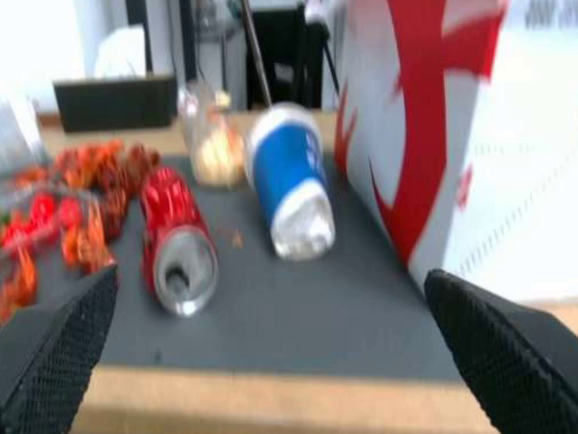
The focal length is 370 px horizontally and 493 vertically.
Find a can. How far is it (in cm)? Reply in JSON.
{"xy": [180, 253], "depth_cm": 29.9}
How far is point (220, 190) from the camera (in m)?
0.50
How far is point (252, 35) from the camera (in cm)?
245.4
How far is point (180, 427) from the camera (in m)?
0.24
